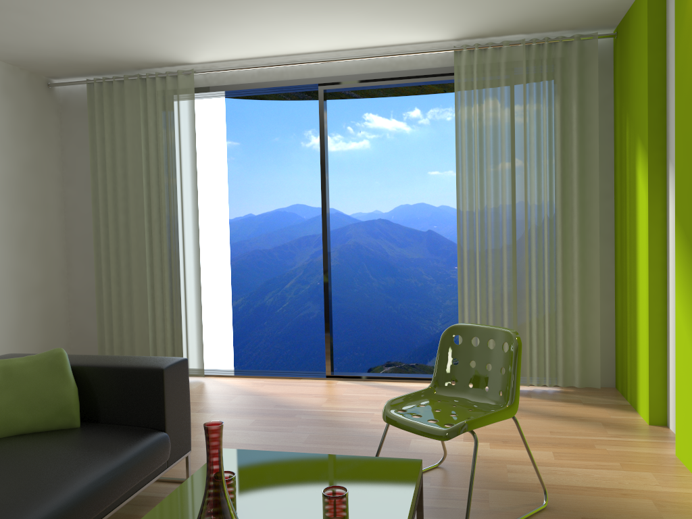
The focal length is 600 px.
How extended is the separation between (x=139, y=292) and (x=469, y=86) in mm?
3205

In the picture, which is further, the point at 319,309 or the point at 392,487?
the point at 319,309

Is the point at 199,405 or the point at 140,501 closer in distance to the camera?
the point at 140,501

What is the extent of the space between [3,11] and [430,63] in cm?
295

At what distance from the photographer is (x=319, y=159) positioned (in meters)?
11.1

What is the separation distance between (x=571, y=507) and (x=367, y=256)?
8604 mm

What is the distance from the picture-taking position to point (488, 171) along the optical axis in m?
4.51

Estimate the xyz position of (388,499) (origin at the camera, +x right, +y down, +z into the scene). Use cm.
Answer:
(14, 77, 193)

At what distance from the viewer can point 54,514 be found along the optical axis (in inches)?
76.7

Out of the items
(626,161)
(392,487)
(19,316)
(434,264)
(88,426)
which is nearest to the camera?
(392,487)

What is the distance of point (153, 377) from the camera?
272 cm

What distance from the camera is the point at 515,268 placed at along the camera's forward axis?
14.8 feet

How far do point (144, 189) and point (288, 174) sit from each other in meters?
6.05

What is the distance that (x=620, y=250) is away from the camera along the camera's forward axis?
169 inches

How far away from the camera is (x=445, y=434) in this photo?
237 cm

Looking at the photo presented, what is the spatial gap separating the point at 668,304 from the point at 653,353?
0.31 metres

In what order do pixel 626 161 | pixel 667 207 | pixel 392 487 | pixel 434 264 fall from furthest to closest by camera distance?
pixel 434 264 > pixel 626 161 > pixel 667 207 > pixel 392 487

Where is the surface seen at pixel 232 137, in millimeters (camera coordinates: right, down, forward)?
(-2030, -2188, 10749)

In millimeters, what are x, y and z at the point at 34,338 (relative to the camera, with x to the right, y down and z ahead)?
(-2621, 669, 5048)

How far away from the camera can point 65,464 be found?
88.1 inches

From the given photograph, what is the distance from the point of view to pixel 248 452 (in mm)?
2381

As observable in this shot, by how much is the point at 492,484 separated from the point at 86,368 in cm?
199

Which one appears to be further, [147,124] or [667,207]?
[147,124]
